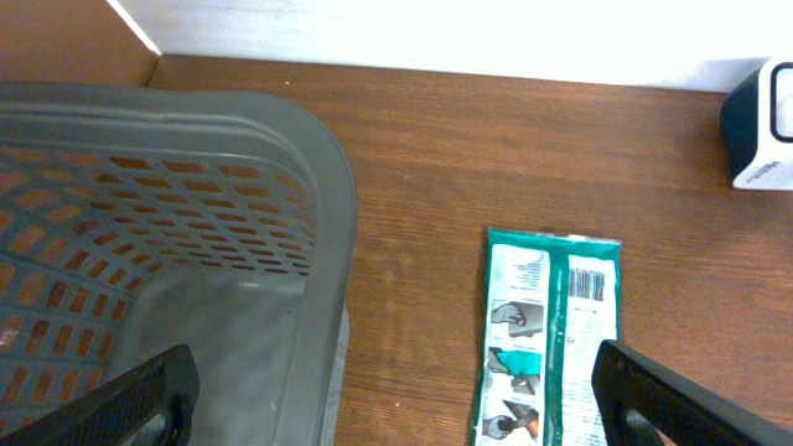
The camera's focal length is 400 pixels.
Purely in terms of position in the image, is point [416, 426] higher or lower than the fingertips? lower
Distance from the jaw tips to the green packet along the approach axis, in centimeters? 28.3 centimeters
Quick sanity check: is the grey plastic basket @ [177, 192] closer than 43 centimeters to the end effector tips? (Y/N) Y
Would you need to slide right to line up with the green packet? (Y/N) Y
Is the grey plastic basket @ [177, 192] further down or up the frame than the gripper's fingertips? up
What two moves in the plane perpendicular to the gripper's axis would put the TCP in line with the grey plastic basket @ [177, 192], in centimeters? left: 14.7 centimeters, down: 2.6 centimeters
